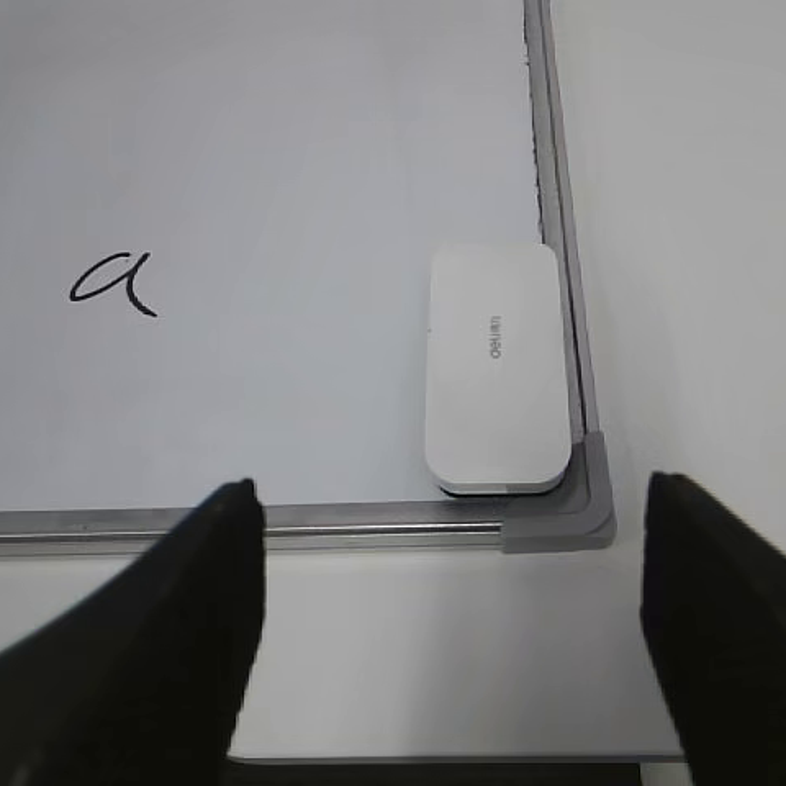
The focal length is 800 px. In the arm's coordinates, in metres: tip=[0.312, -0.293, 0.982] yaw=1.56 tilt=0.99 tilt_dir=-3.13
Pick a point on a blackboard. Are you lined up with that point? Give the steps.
Blackboard: at (307, 148)
Spot straight below the gripper: (467, 736)
Gap right in the picture ≈ -0.087 m
Gap up in the picture ≈ 0.326 m
Picture right, in the arm's axes = (cos(yaw), sin(yaw)) = (cos(1.56), sin(1.56)) = (0.011, 1.000)
Picture up, in the arm's axes = (-sin(yaw), cos(yaw)) = (-1.000, 0.011)
Move = gap right × picture right + gap up × picture up = -0.087 × (0.011, 1.000) + 0.326 × (-1.000, 0.011) = (-0.327, -0.083) m
New position = tip + move = (0.312, -0.293) + (-0.327, -0.083) = (-0.015, -0.376) m
Distance to move = √((-0.327)² + (-0.083)²) = 0.337 m
Lined up (within 0.02 m)? 0.337 ≥ 0.02, so no
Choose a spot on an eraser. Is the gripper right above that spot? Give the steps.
Eraser: at (496, 364)
Spot straight below the gripper: (467, 736)
Gap right in the picture ≈ 0.017 m
Gap up in the picture ≈ 0.144 m
Picture right, in the arm's axes = (cos(yaw), sin(yaw)) = (cos(1.56), sin(1.56)) = (0.011, 1.000)
Picture up, in the arm's axes = (-sin(yaw), cos(yaw)) = (-1.000, 0.011)
Move = gap right × picture right + gap up × picture up = 0.017 × (0.011, 1.000) + 0.144 × (-1.000, 0.011) = (-0.144, 0.019) m
New position = tip + move = (0.312, -0.293) + (-0.144, 0.019) = (0.168, -0.274) m
Distance to move = √((-0.144)² + 0.019²) = 0.145 m
Lined up (within 0.02 m)? 0.145 ≥ 0.02, so no
